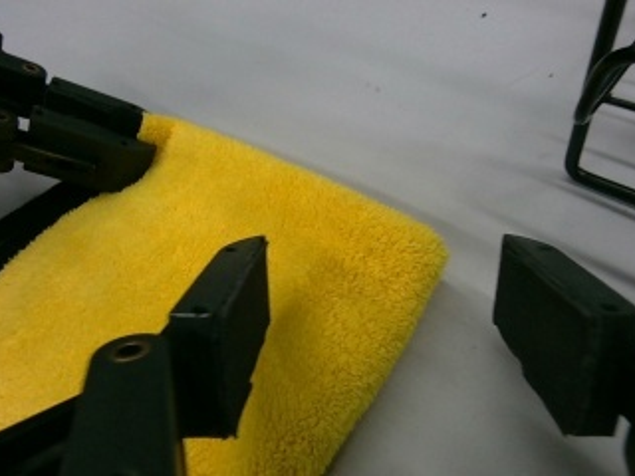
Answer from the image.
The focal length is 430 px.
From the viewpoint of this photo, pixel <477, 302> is 12 centimeters away.
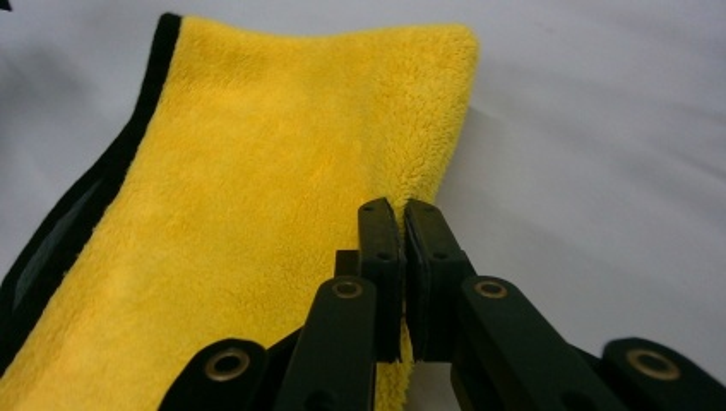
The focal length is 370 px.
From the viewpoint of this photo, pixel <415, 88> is 12 centimeters away.
